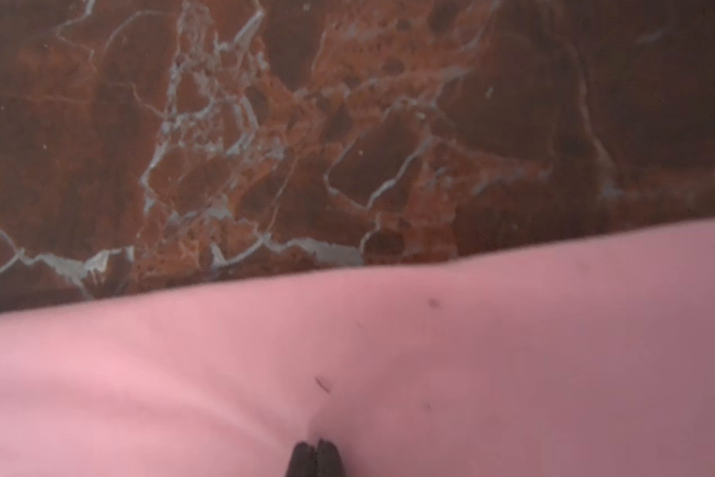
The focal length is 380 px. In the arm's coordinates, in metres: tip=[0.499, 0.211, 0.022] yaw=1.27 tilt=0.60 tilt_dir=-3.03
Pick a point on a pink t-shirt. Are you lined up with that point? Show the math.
Pink t-shirt: pixel (48, 459)
Spot straight below the gripper: (311, 449)
Gap right in the picture ~ -0.083 m
Gap up in the picture ~ -0.010 m
Picture right, in the arm's axes = (cos(yaw), sin(yaw)) = (cos(1.27), sin(1.27)) = (0.296, 0.955)
Picture up, in the arm's axes = (-sin(yaw), cos(yaw)) = (-0.955, 0.296)
Move = gap right * picture right + gap up * picture up = -0.083 * (0.296, 0.955) + (-0.010) * (-0.955, 0.296) = (-0.015, -0.082) m
Goal = tip + move = (0.499, 0.211) + (-0.015, -0.082) = (0.484, 0.129) m
Length of the move = sqrt((-0.015)**2 + (-0.082)**2) = 0.083 m
Lined up (within 0.02 m)? 0.083 >= 0.02, so no
